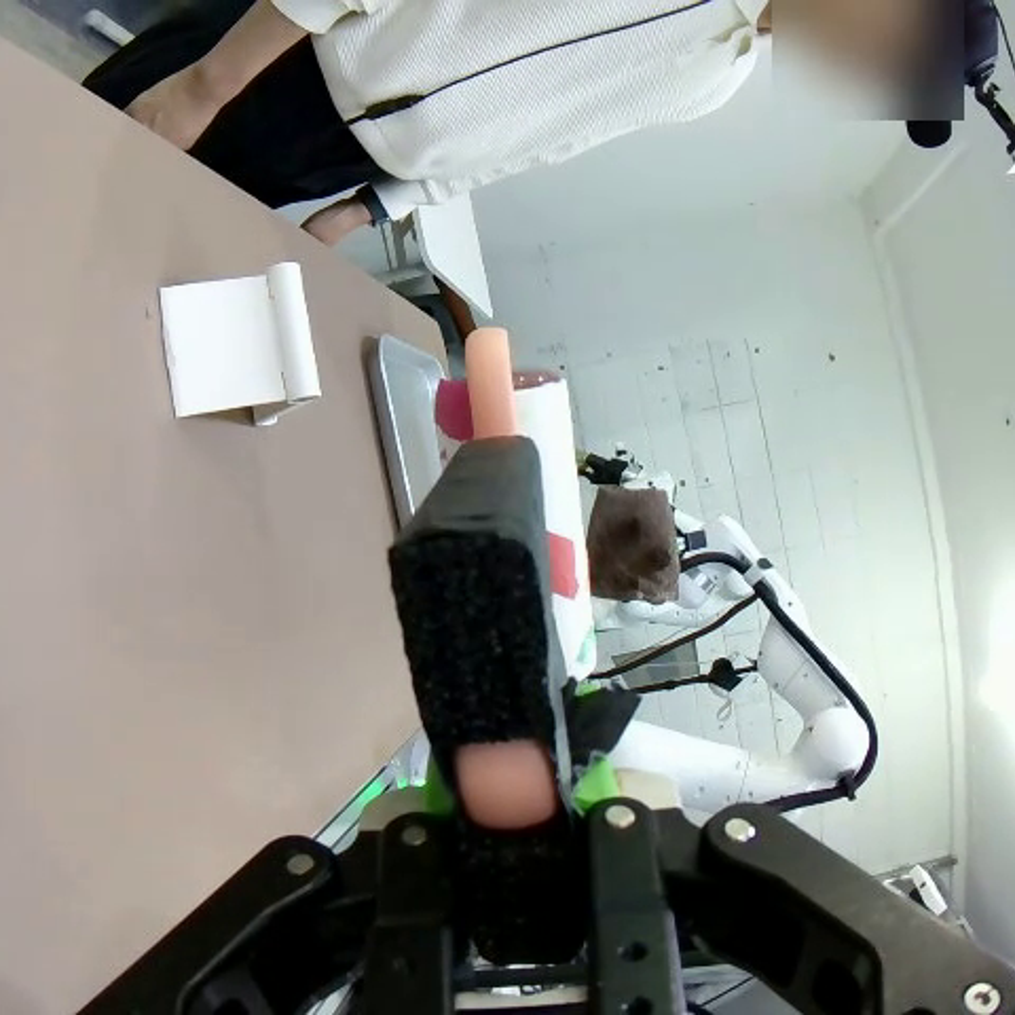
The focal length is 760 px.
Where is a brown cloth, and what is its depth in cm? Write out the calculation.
Position in the image: (631, 533)
Endpoints: (632, 491), (632, 599)
Apparent span = 599 − 491 = 108 px
True span ≈ 14.3 cm
Distance = focal length × true span / apparent span = 760 × 14.3 / 108 = 100.6 cm
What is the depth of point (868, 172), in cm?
329.8
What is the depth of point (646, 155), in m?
3.23
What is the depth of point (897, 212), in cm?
323.9
